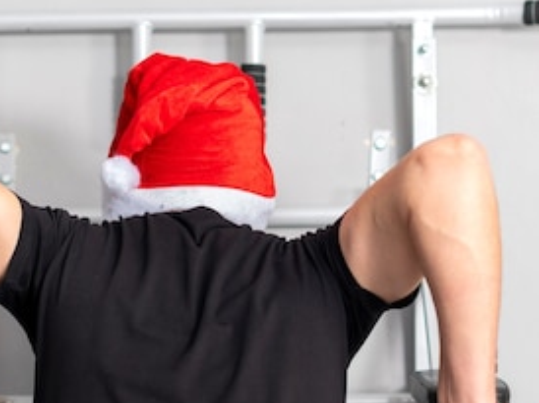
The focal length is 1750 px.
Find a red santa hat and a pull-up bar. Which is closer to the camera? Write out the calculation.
Red santa hat: at (189, 144), depth ≈ 197.8 cm
Pull-up bar: at (201, 20), depth ≈ 245.2 cm
Comparison: 197.8 < 245.2
Closer to the camera: red santa hat
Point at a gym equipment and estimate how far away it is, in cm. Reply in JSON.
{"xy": [254, 61], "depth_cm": 242.3}
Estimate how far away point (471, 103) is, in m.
2.498
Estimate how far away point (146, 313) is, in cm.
182.6
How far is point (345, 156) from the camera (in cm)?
250.5
